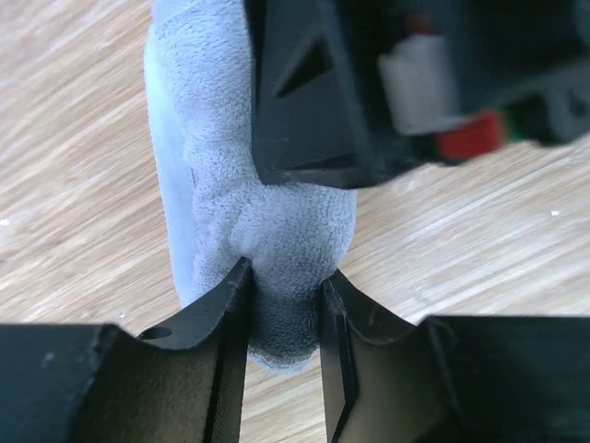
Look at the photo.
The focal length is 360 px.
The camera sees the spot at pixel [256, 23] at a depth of 0.08 m.
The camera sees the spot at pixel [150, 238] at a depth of 0.17 m.
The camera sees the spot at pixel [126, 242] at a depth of 0.18 m.
